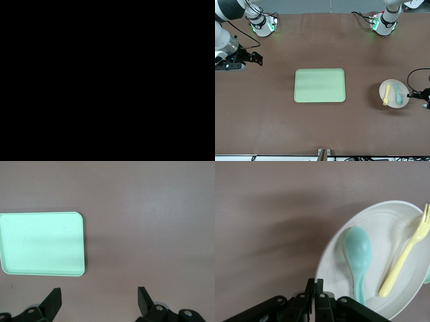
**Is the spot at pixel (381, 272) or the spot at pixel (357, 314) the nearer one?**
The spot at pixel (357, 314)

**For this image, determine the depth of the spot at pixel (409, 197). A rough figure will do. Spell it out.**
Thirty-five centimetres

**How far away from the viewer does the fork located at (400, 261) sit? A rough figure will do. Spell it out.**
Twenty centimetres

